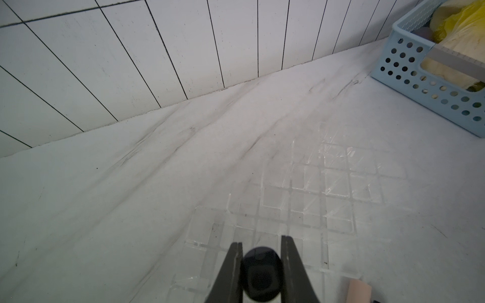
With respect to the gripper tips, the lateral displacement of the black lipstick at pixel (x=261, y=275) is 4 mm to the right.
